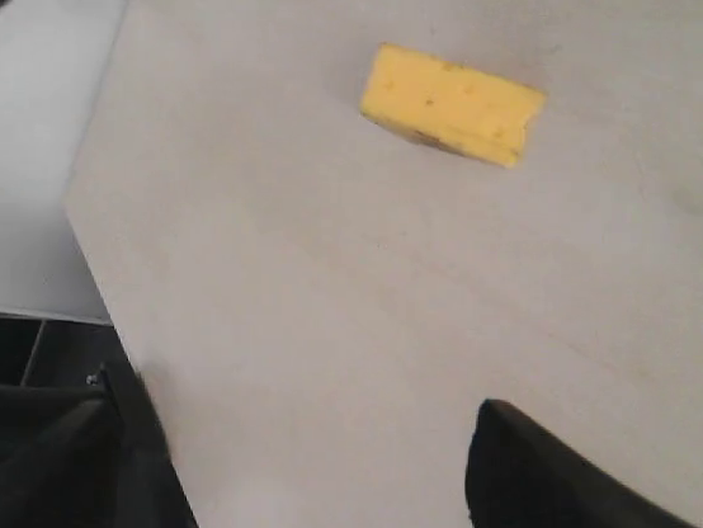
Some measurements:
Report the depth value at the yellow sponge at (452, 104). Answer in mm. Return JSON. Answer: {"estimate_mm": 266}
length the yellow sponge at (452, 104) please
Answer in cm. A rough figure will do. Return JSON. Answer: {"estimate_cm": 7}
